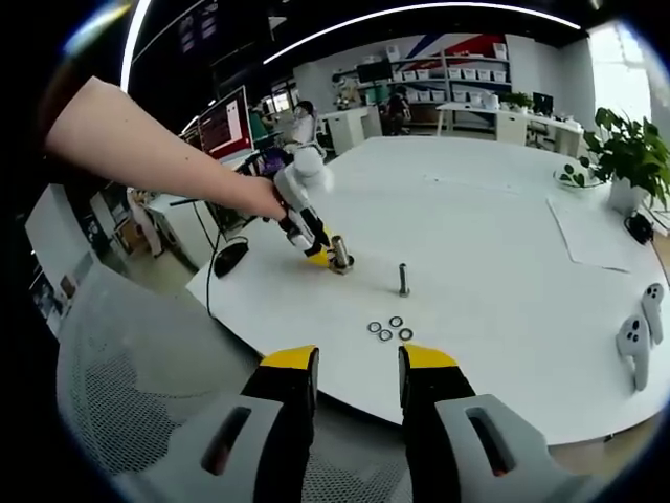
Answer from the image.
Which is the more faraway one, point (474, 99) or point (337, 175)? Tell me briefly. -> I think point (474, 99).
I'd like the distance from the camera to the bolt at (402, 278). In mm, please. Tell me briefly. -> 298mm from the camera.
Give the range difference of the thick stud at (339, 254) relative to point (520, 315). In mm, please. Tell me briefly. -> 130mm behind.
